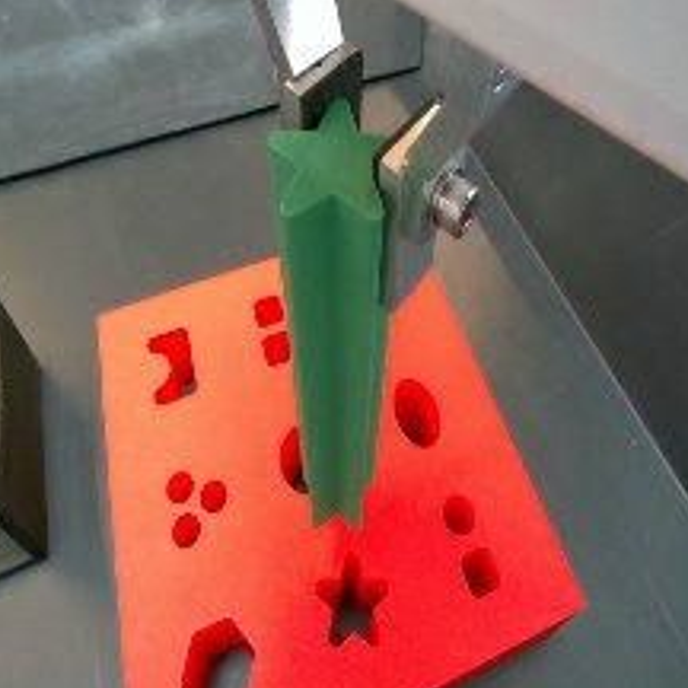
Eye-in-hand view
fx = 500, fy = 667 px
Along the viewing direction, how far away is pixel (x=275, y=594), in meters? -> 0.256 meters
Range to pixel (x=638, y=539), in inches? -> 13.0 inches
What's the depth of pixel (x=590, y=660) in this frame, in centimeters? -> 29.5 centimeters
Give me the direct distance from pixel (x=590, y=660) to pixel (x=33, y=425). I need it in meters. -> 0.373 meters
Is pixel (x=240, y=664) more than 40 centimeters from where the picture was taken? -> No
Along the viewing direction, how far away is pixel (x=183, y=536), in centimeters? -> 27.7 centimeters
